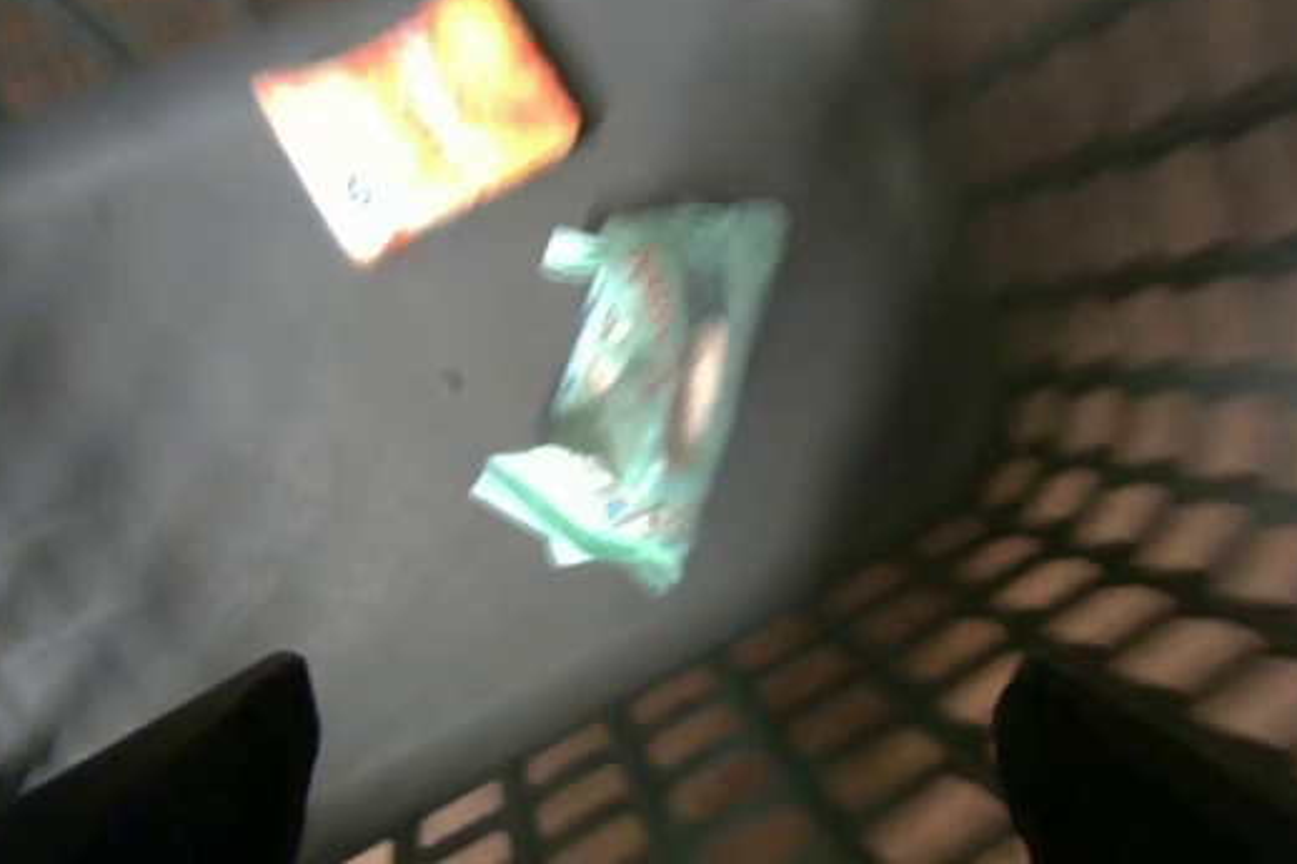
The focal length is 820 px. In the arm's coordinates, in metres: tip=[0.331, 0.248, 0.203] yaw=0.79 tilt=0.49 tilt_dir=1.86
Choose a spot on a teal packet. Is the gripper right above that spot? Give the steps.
Teal packet: at (602, 489)
Spot straight below the gripper: (516, 499)
Offset right in the image ≈ 0.028 m
Offset up in the image ≈ 0.003 m
Image right, in the arm's axes = (cos(yaw), sin(yaw)) = (cos(0.79), sin(0.79)) = (0.704, 0.710)
Image up, in the arm's axes = (-sin(yaw), cos(yaw)) = (-0.710, 0.704)
Move = offset right × image right + offset up × image up = 0.028 × (0.704, 0.710) + 0.003 × (-0.710, 0.704) = (0.018, 0.022) m
New position = tip + move = (0.331, 0.248) + (0.018, 0.022) = (0.349, 0.270) m
Length of the move = √(0.018² + 0.022²) = 0.028 m
Lined up (within 0.02 m)? 0.028 ≥ 0.02, so no
